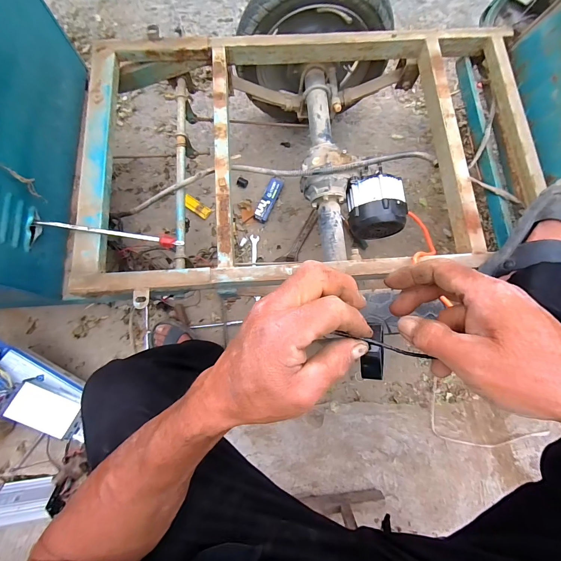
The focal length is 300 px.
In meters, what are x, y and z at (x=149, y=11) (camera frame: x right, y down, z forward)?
(-0.501, -1.029, 1.139)

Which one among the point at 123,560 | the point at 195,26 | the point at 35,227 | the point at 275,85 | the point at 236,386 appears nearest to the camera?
the point at 236,386

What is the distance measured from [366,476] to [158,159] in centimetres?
115.0

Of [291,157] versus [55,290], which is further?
[291,157]

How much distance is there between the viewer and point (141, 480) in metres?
0.25

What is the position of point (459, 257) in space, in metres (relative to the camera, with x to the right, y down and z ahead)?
(0.351, -0.044, 0.587)

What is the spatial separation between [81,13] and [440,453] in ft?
6.32

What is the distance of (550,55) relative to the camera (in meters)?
0.67

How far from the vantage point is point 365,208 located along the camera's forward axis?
0.70 metres

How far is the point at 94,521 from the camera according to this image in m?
0.24

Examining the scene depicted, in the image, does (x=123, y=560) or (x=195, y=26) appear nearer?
(x=123, y=560)

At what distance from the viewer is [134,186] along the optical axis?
1.00m

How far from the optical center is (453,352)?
0.20m

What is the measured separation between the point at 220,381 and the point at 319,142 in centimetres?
71.2

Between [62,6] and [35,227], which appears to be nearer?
[35,227]

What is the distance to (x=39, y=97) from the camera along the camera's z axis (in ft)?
1.97

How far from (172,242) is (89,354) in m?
0.53

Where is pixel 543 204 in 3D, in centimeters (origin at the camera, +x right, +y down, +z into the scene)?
(45.9, -13.2, 52.1)

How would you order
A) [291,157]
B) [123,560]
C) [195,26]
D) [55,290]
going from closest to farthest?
1. [123,560]
2. [55,290]
3. [291,157]
4. [195,26]

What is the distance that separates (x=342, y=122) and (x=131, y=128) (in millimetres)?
731

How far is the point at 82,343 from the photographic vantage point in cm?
89.2

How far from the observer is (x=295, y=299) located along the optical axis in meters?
0.22

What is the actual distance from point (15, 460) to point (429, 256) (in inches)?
45.72
